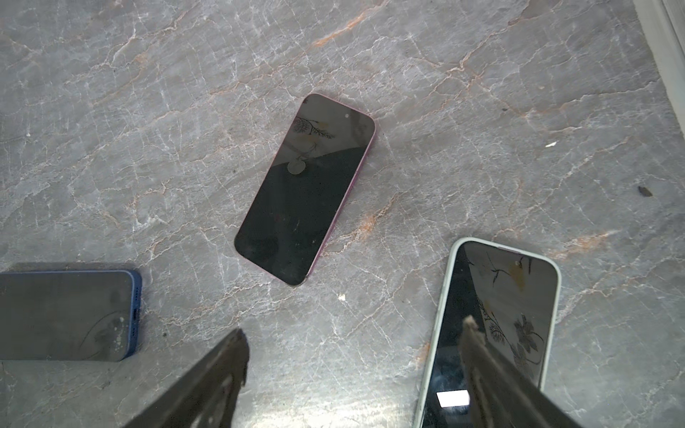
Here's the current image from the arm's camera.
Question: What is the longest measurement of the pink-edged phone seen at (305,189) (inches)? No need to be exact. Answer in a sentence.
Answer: Tip to tip, the pink-edged phone seen at (305,189) measures about 6 inches.

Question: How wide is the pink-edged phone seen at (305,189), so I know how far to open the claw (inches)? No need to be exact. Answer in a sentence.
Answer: The true width of the pink-edged phone seen at (305,189) is 3 inches.

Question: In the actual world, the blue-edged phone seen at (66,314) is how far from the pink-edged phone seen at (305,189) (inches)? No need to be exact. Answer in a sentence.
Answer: The blue-edged phone seen at (66,314) and the pink-edged phone seen at (305,189) are 9 inches apart.

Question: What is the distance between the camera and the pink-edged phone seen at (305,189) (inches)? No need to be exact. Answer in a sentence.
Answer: From the viewpoint of this photo, the pink-edged phone seen at (305,189) is 8 inches away.

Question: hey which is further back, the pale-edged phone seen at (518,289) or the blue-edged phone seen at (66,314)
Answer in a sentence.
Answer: As for the pale-edged phone seen at (518,289) and the blue-edged phone seen at (66,314), the farther away is the blue-edged phone.

